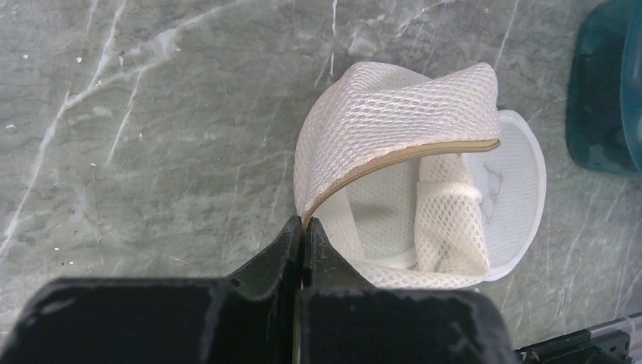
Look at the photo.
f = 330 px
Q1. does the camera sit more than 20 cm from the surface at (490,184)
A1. Yes.

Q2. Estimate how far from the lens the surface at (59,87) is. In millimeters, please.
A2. It's roughly 175 mm from the lens.

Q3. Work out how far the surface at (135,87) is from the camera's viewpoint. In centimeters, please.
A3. 19.1 cm or so.

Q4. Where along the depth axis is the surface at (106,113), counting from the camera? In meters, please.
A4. Somewhere near 0.185 m.

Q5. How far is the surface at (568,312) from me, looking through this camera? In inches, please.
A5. Roughly 15.7 in.

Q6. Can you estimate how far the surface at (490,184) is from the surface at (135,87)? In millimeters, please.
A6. About 307 mm.

